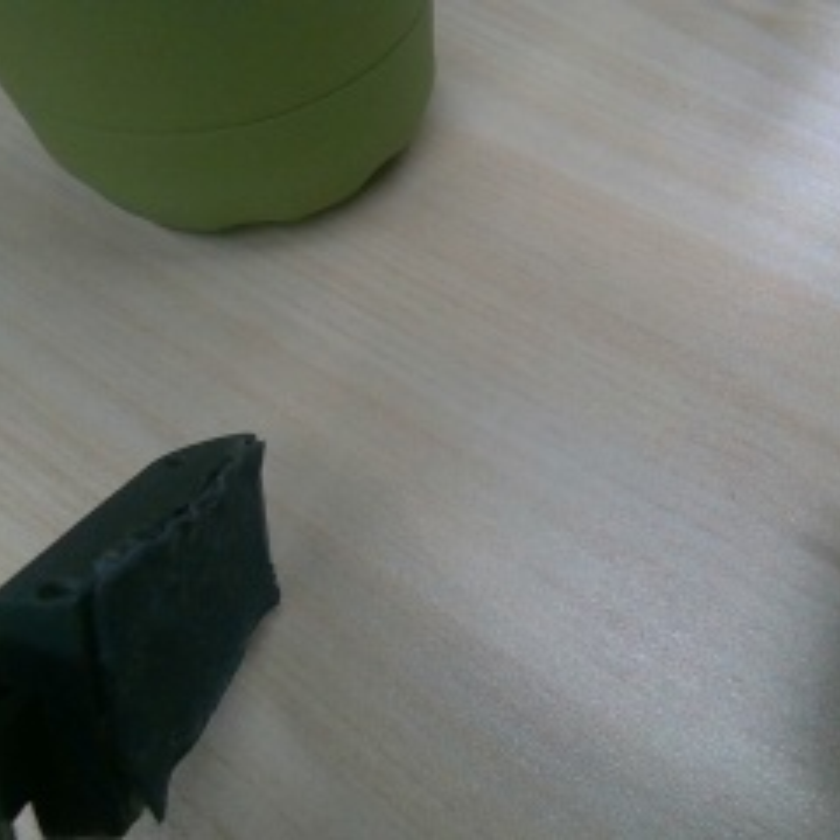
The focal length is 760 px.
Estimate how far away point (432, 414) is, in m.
0.116
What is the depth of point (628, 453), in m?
0.113
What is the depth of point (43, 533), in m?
0.107
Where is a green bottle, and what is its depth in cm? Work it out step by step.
Location: (225, 110)
Edge pixels: (22, 115), (421, 115)
Apparent size = 421 − 22 = 399 px
True size ≈ 6.0 cm
Depth = focal length × true size ÷ apparent size = 760 × 6.0 ÷ 399 = 11.4 cm
